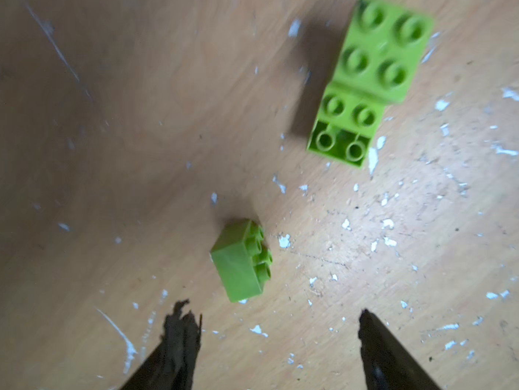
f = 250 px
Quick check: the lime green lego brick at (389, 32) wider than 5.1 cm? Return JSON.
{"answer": false}
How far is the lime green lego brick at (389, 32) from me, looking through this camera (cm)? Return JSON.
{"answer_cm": 10.3}
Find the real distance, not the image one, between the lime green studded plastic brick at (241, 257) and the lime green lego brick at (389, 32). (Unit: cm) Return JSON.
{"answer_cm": 12.2}
